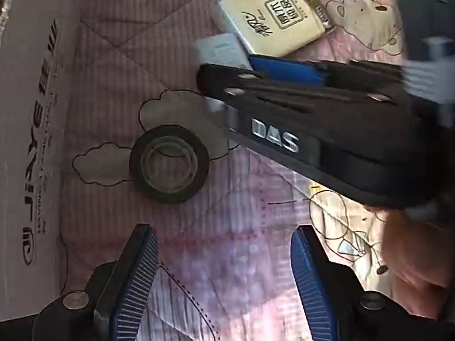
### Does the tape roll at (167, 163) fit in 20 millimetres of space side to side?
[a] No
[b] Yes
a

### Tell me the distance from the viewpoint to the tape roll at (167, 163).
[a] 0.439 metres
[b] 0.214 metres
b

